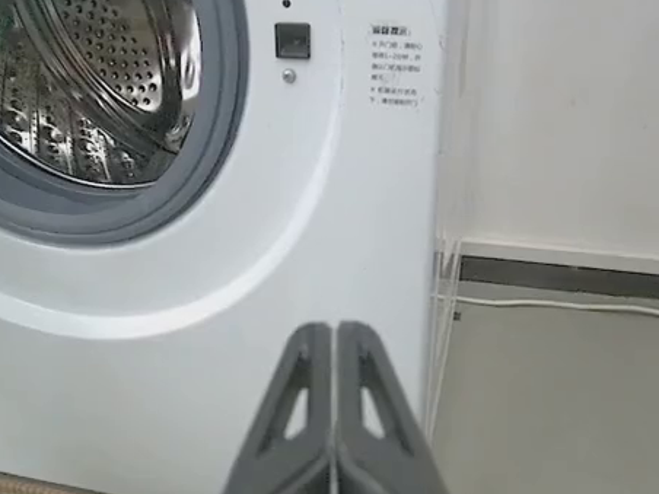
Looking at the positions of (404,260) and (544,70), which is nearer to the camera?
(404,260)

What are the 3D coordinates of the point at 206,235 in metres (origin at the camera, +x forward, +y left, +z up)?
(0.547, 0.094, 0.009)

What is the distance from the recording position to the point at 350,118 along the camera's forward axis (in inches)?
17.92

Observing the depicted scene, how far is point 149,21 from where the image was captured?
0.835m

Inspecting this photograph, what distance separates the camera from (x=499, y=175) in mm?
1023

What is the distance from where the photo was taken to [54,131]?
32.20 inches

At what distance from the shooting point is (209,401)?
1.987 ft

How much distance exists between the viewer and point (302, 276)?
1.702ft

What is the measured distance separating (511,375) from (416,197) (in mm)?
527

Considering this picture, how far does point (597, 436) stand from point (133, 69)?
70.4 centimetres

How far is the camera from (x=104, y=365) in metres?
0.615

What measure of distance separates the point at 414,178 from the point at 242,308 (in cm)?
17.3

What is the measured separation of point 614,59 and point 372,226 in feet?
1.920

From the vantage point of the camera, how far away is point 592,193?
3.286 feet

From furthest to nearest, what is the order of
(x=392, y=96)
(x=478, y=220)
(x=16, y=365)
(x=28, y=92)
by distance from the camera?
(x=478, y=220), (x=28, y=92), (x=16, y=365), (x=392, y=96)

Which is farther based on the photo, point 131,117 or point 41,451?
point 131,117

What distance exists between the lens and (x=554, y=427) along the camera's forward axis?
2.741 ft

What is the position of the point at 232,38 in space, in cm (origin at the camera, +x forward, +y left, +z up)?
(47.1, 6.3, 13.4)

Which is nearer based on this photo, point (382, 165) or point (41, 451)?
point (382, 165)

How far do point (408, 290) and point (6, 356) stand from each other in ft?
1.266

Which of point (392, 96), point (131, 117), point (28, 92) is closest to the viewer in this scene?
point (392, 96)

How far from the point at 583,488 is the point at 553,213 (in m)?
0.415

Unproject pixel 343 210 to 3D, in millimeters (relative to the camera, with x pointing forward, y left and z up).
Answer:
(487, -9, 25)
